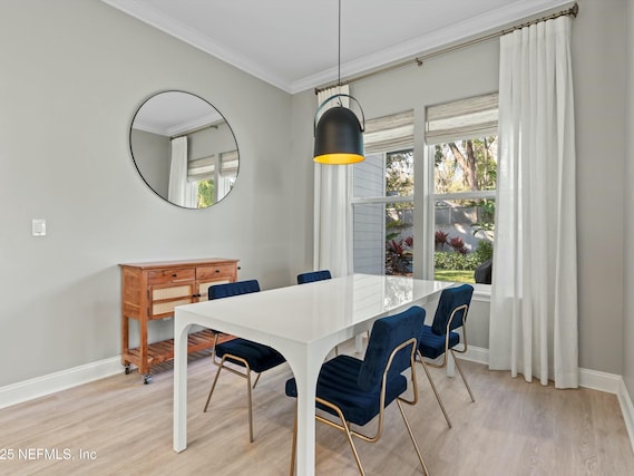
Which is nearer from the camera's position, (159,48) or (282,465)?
(282,465)

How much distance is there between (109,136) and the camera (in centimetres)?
272

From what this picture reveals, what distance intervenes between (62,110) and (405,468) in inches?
121

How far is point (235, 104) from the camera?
3632 millimetres

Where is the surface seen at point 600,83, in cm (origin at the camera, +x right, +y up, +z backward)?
(201, 110, -238)

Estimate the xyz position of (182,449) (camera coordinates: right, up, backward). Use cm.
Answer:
(-68, -107, -178)

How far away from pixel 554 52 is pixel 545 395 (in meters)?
2.47

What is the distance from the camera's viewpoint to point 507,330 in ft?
8.92

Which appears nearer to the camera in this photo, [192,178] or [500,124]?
[500,124]

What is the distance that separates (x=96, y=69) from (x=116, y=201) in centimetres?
98

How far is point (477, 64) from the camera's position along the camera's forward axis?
2.92 meters

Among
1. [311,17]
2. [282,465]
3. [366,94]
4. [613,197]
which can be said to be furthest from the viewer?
[366,94]

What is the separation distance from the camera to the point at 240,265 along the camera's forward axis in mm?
3696

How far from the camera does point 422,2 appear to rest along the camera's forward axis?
2698 millimetres

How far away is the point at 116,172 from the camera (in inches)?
109

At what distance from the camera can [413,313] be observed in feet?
4.81

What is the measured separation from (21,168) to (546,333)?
381 centimetres

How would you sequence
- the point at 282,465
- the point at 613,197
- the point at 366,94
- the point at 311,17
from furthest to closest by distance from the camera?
the point at 366,94
the point at 311,17
the point at 613,197
the point at 282,465

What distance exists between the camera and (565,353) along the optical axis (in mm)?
2442

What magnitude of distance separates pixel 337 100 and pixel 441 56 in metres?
1.12

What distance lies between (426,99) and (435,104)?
10 centimetres

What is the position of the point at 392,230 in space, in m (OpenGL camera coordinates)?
(0.81, 0.08, -3.65)
